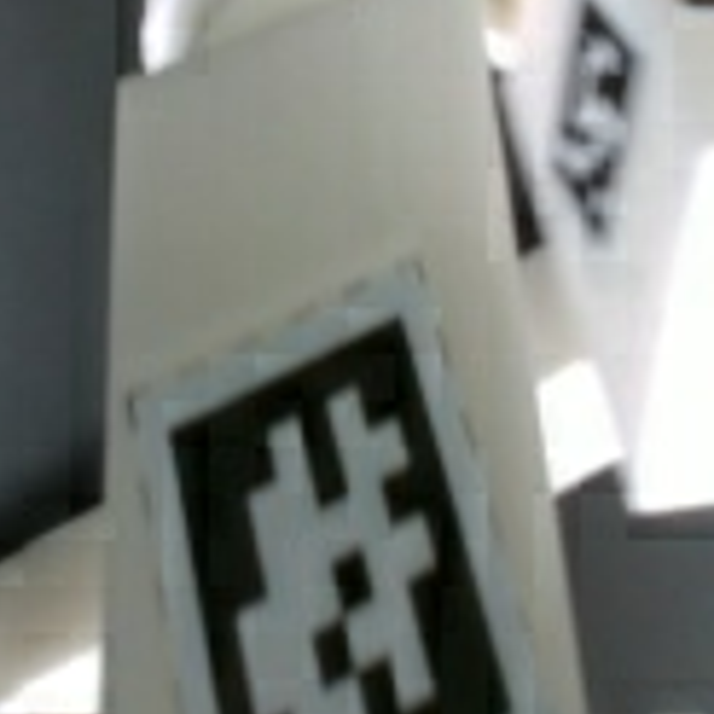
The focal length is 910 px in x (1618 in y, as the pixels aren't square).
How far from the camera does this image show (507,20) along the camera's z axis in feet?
0.635

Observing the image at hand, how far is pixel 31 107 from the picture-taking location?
0.198m

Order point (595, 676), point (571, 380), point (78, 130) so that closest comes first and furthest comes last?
point (78, 130) < point (571, 380) < point (595, 676)

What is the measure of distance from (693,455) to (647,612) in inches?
6.31

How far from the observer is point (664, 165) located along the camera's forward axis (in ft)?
0.467

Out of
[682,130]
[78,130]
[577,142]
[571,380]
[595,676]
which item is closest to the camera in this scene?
[682,130]

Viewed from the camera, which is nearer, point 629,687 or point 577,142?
point 577,142

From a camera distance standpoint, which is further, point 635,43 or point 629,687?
point 629,687

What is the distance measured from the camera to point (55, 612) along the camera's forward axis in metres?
0.218

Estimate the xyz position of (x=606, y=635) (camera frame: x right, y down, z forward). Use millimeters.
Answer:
(78, 49, 300)

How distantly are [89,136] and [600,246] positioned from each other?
11.2 centimetres

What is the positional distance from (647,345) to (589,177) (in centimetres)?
2.3

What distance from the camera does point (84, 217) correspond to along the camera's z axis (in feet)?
0.686

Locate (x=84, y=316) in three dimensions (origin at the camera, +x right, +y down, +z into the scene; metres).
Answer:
(-0.066, -0.005, 0.217)

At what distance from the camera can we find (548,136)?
17.7 cm

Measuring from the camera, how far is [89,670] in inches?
8.27

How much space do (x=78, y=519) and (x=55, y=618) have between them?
0.019m

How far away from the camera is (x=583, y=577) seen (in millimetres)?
289

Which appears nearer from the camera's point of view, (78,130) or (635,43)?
(635,43)

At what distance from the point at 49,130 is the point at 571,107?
112mm

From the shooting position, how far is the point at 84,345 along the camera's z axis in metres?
0.219

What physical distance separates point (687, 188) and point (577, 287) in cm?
3.2

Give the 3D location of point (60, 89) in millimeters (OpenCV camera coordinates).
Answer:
(-66, -34, 199)
